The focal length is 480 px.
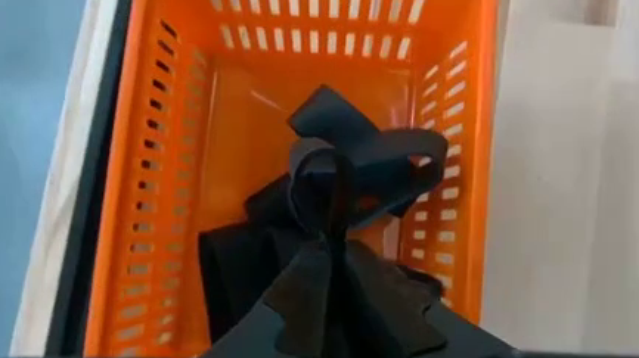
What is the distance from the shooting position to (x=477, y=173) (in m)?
0.139

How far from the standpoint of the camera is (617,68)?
0.198 m

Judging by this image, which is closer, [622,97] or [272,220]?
[272,220]

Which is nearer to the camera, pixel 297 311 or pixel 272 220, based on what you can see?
pixel 297 311

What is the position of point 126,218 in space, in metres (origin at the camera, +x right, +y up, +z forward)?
(-0.060, -0.012, 0.144)

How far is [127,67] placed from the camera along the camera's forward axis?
142mm

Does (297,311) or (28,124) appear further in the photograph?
(28,124)

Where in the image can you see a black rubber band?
[325, 184]

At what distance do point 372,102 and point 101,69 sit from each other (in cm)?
11.4

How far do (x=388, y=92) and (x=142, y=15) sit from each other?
9.9 centimetres

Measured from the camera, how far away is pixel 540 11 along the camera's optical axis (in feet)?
0.660

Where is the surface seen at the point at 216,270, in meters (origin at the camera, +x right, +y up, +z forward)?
(-0.038, -0.033, 0.171)

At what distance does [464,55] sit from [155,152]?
0.105 meters

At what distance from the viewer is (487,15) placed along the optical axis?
0.143 meters

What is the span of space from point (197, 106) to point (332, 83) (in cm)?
5.6

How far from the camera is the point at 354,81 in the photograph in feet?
0.646

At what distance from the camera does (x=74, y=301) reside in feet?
0.569

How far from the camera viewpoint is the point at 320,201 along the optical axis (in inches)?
6.15

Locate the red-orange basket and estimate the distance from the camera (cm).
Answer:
(157, 192), 16.1 cm
